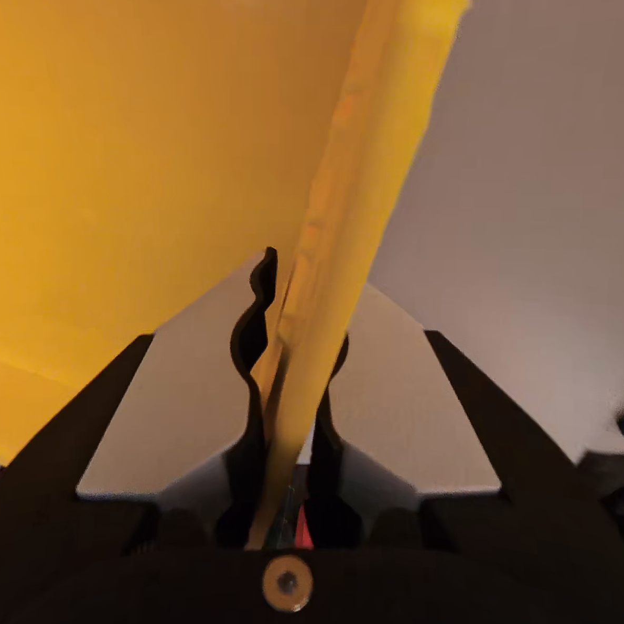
(1) Quick one: depth of the spot at pixel (391, 367)?
Solution: About 8.8 centimeters from the camera.
(2) Quick one: depth of the spot at pixel (468, 31)?
Solution: About 16.7 centimeters from the camera.
(3) Quick one: depth of the spot at pixel (192, 454)?
Solution: About 7.0 centimeters from the camera.
